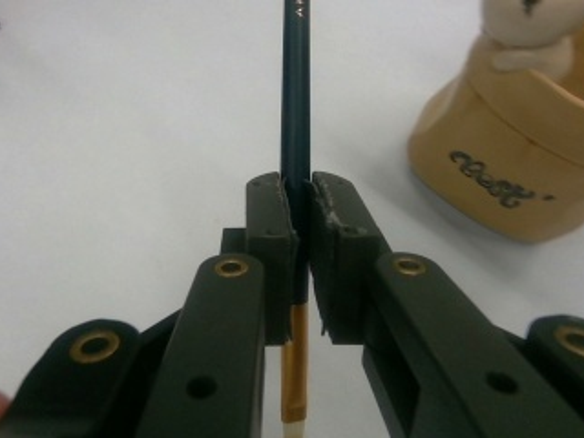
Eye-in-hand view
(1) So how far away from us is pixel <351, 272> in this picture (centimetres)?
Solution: 8.1 cm.
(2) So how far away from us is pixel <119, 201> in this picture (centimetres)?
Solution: 18.7 cm.
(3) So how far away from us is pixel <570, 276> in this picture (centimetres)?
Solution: 17.7 cm.
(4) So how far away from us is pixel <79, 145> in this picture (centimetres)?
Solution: 20.1 cm.
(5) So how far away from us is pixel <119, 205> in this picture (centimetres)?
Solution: 18.6 cm.
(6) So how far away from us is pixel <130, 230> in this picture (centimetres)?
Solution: 18.0 cm.
